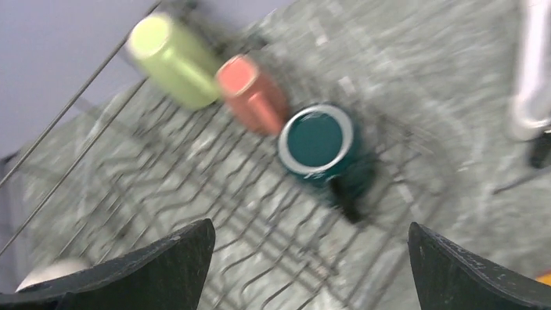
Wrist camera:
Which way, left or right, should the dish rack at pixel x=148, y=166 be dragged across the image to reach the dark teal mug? Right
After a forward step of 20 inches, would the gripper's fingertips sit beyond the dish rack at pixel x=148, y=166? Yep
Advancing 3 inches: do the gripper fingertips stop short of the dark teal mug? Yep
